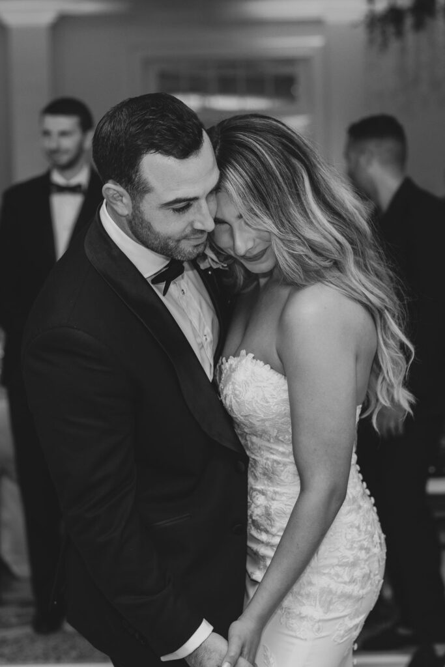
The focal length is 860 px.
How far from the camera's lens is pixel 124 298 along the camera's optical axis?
1.62 m

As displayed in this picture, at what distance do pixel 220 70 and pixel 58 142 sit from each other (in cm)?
418

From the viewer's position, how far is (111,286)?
5.33 ft

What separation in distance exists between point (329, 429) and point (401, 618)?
186cm

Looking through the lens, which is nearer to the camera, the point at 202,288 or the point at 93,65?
the point at 202,288

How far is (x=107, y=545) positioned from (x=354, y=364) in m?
0.59

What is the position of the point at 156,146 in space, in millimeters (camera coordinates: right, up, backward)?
(-119, 340, -1565)

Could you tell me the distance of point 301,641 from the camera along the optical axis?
6.00ft

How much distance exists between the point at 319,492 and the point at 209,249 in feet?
2.00

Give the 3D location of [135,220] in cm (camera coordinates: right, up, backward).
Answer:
(-17, 21, -164)

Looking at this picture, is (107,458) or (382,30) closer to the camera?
(107,458)

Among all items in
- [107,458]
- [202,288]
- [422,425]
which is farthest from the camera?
[422,425]

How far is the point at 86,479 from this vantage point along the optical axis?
5.21ft

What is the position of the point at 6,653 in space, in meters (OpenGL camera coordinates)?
(-0.82, -1.21, -3.27)

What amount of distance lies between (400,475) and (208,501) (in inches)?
59.9

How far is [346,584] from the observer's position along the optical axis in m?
1.88

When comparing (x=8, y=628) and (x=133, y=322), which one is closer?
(x=133, y=322)

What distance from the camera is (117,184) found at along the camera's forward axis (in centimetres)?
162

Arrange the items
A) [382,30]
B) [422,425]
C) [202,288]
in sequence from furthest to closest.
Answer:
1. [382,30]
2. [422,425]
3. [202,288]

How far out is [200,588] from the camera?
5.87ft

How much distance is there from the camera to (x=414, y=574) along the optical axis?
307 cm

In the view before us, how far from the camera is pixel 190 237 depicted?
1.66 metres

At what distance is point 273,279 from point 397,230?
4.40 feet
